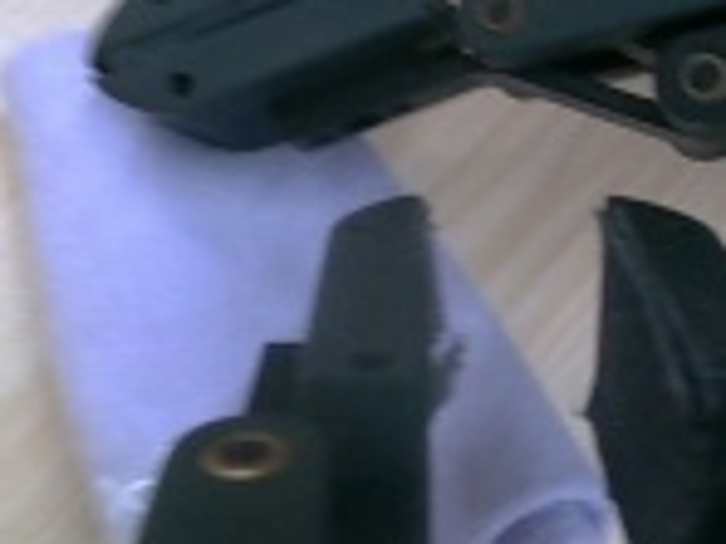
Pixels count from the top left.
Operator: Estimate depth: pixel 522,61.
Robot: 11.2 centimetres
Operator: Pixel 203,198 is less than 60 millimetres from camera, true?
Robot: no
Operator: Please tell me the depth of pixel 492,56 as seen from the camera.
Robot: 11.1 centimetres
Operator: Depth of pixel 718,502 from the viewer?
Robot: 6.9 centimetres
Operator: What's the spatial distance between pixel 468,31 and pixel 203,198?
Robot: 4.2 centimetres
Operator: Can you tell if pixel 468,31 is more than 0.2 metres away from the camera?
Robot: no
